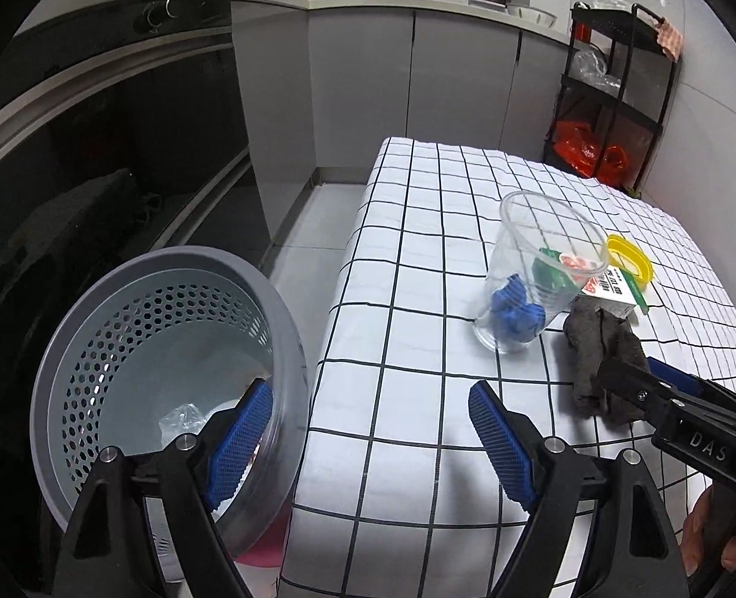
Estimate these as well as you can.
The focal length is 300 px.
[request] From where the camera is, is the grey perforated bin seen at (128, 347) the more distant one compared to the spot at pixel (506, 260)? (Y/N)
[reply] Y
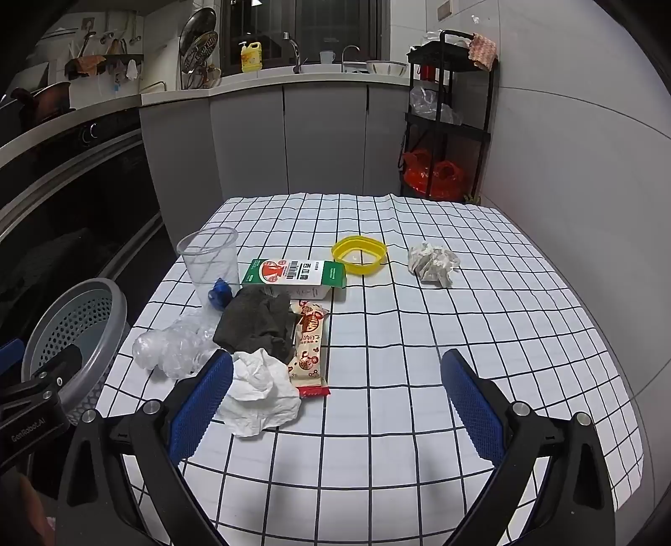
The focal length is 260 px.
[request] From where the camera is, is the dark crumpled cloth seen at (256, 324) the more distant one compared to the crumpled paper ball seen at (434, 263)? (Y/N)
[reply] N
